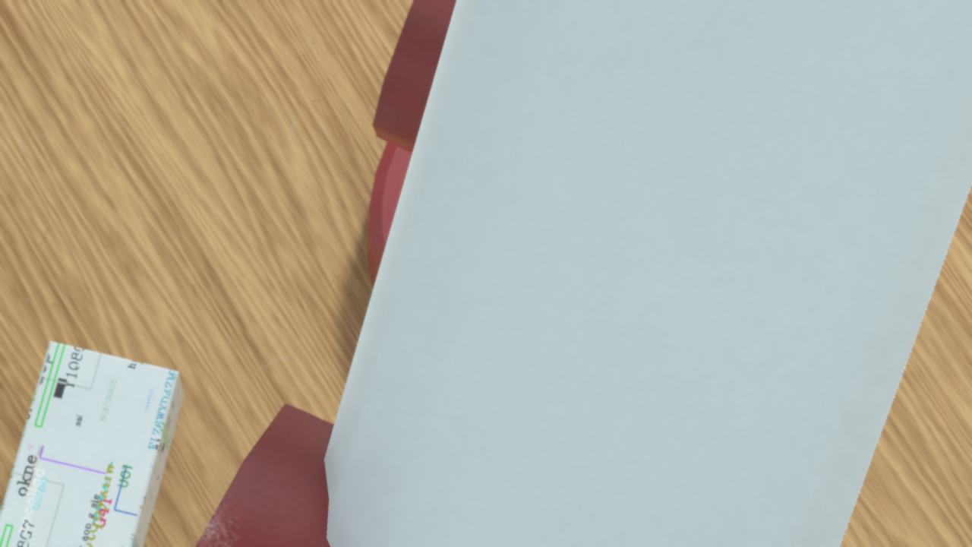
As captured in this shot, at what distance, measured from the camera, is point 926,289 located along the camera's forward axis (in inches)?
11.97

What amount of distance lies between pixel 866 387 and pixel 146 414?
0.46 meters

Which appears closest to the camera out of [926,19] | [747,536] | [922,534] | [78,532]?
[926,19]

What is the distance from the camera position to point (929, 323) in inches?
31.76

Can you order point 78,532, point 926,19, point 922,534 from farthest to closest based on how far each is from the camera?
point 922,534
point 78,532
point 926,19

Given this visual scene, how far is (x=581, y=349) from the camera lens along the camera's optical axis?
290mm

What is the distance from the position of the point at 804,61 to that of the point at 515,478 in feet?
0.22

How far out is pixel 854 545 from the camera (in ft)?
2.57

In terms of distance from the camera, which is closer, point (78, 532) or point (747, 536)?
point (747, 536)

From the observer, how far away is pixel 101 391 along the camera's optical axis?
2.418ft

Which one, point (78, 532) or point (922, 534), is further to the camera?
point (922, 534)

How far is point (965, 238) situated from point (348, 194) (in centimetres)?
22.0

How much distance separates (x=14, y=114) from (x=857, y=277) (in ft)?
1.82

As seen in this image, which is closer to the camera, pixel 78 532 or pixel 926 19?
pixel 926 19

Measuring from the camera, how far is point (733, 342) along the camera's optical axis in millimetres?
288

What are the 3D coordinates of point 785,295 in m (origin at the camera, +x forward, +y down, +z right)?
(0.288, 0.003, 0.038)

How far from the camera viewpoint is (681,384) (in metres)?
0.29

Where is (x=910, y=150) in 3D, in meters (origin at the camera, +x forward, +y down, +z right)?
(0.287, -0.015, 0.053)

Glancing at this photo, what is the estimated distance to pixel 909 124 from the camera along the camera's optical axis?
285mm

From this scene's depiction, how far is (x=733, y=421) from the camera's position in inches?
11.52

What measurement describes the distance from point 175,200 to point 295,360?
0.07 meters

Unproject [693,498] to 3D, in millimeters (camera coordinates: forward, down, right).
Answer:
(295, 29, 27)

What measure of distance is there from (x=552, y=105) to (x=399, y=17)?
1.775ft
